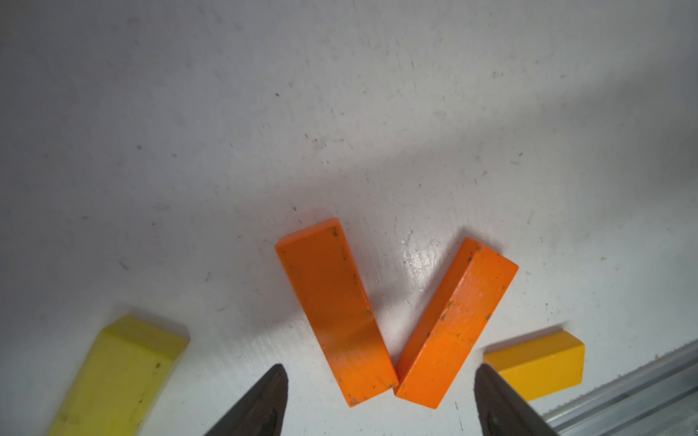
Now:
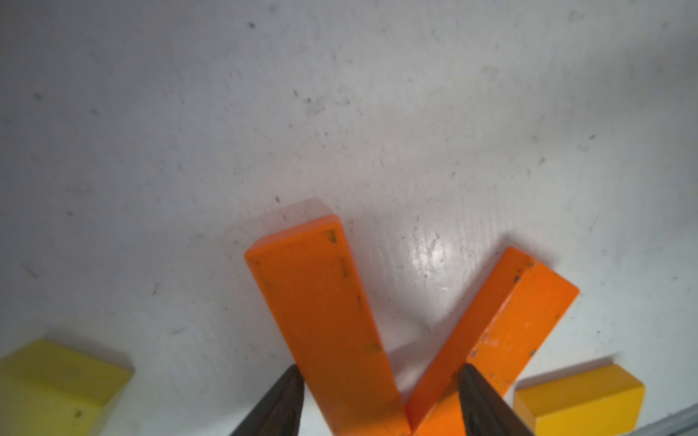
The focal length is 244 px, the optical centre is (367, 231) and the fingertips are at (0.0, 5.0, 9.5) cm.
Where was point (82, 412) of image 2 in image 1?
[160, 364]
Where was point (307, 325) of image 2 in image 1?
[318, 294]
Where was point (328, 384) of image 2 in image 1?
[333, 341]
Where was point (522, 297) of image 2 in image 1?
[475, 273]
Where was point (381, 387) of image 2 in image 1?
[373, 342]
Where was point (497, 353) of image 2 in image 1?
[460, 317]
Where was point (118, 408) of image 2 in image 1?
[178, 368]
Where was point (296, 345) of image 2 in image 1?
[309, 311]
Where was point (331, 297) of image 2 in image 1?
[334, 274]
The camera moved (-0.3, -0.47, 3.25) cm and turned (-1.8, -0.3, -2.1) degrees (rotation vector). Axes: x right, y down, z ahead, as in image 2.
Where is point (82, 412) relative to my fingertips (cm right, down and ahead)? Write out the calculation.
Match in image 1: (160, 364)
Lens distortion: small
Corrected for the turn = (160, 364) rotated by (1.8, 0.3, 2.1) degrees = (161, 346)
Shift in x = 161 - 82 = 79 px
Pixels from centre = 161 - 367 = -206 px
Depth = (focal length * move right - pixels from centre * move ahead) / shift = (244 * (-0.3) - (-206) * 3.25) / 79 = (-73.2 - (-669.5)) / 79 = 596.3 / 79 = 7.5 cm
Right of the camera ≈ -8.8 cm
Down from the camera ≈ 5.2 cm
From the fingertips = (right, down, depth) - fingertips = (-8.8, 5.2, 7.5) - (0.0, 5.0, 9.5) = (-8.8, 0.2, -2.0) cm
Would the fingertips close on that exact spot? no
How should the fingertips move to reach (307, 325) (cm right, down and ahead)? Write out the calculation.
Match in image 1: (318, 294)
Lens distortion: small
Corrected for the turn = (318, 294) rotated by (1.8, 0.3, 2.1) degrees = (318, 284)
Shift in y = 284 - 325 = -41 px
Pixels from centre = 284 - 231 = 53 px
Depth = (focal length * move down - pixels from centre * move ahead) / shift = (244 * (-0.47) - 53 * 3.25) / (-41) = (-114.68 - 172.25) / (-41) = -286.93 / (-41) = 7.0 cm
Right of the camera ≈ -1.7 cm
Down from the camera ≈ 2.5 cm
From the fingertips = (right, down, depth) - fingertips = (-1.7, 2.5, 7.0) - (0.0, 5.0, 9.5) = (-1.7, -2.5, -2.5) cm
Would the fingertips close on that exact spot? no
